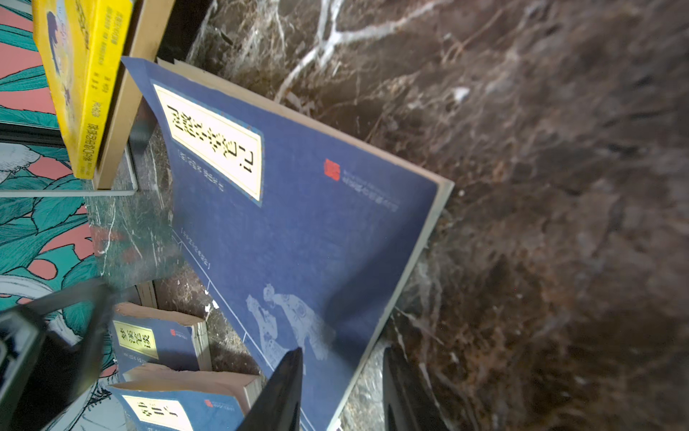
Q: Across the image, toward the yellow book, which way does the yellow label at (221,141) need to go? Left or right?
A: left
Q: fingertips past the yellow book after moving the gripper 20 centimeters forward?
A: yes
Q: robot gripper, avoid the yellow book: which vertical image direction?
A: down
